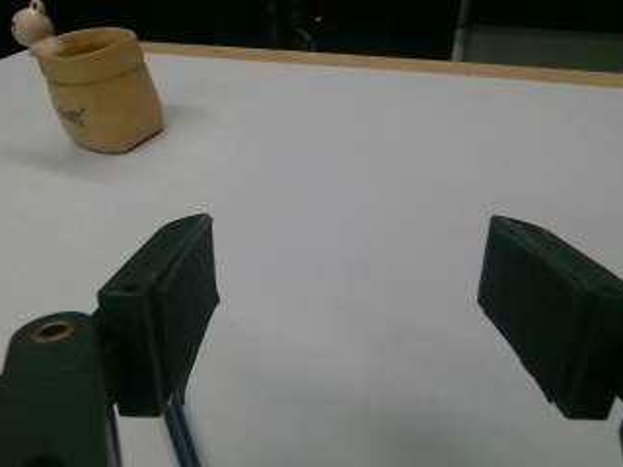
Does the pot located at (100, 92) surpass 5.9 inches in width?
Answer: no
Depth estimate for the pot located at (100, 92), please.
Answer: The pot located at (100, 92) is at a depth of 12.0 inches.
